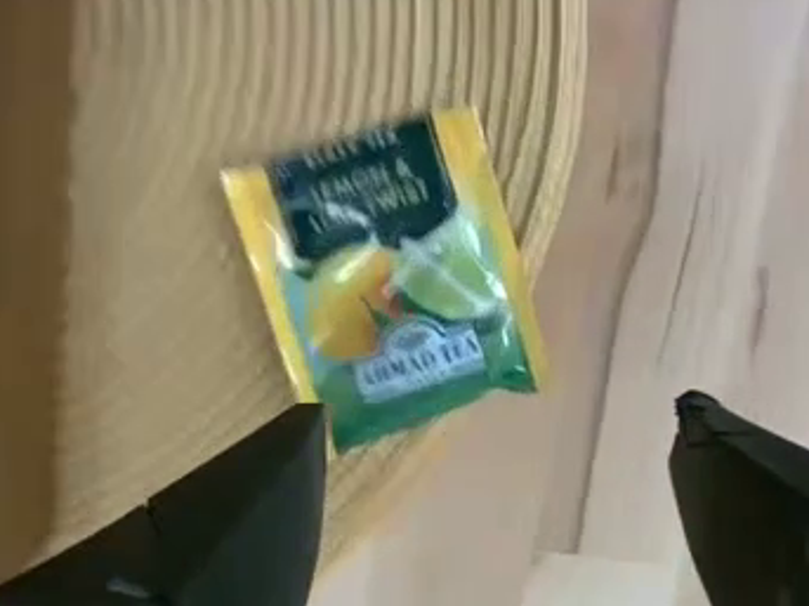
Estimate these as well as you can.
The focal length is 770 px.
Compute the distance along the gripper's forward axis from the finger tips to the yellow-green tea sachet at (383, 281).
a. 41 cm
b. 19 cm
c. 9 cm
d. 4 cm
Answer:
c.
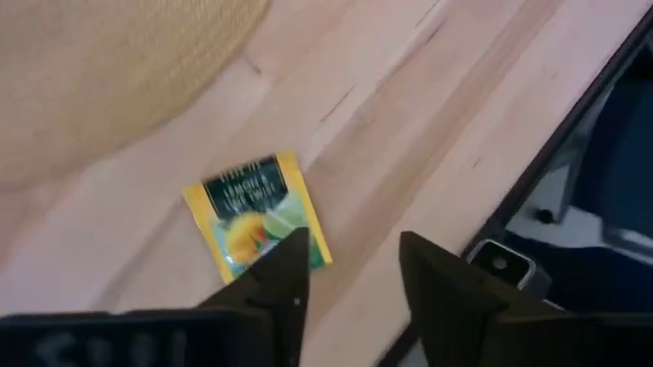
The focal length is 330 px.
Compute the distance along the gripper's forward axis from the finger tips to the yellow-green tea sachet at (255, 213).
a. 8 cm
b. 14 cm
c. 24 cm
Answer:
a.
